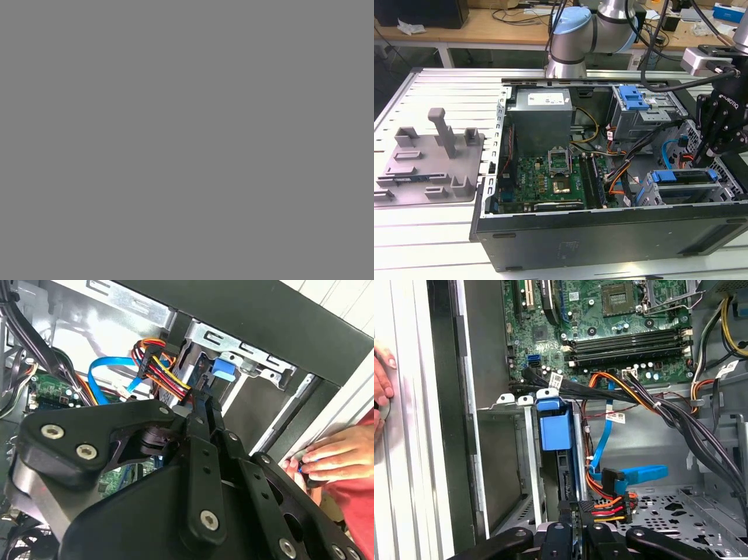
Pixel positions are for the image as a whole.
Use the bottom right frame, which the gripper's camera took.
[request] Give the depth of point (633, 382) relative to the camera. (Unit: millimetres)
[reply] About 268 mm.
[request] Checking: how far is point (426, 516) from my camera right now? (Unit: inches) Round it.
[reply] It's roughly 15 in from the lens.
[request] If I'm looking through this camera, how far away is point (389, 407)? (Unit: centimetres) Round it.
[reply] It's 38 cm away.
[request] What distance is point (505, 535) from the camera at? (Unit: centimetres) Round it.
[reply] 10 cm from the camera.
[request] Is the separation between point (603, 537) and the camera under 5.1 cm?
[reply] no
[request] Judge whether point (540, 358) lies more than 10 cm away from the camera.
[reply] yes
